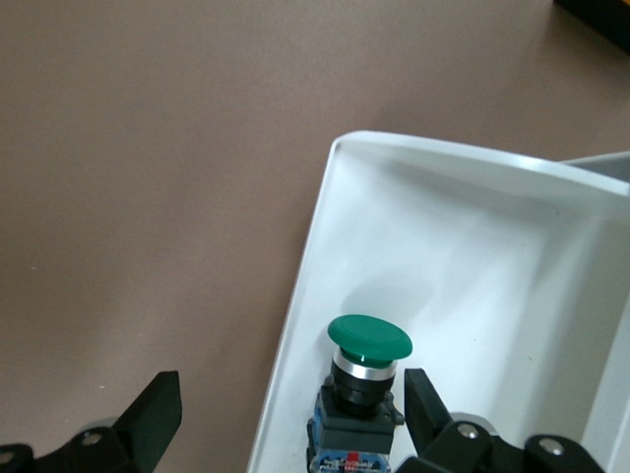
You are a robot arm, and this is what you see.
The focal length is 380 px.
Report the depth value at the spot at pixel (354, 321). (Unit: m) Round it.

0.18

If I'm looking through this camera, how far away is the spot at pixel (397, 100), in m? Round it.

0.26

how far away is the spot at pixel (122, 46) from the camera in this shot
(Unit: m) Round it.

0.24

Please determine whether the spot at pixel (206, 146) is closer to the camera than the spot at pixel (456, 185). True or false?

False.

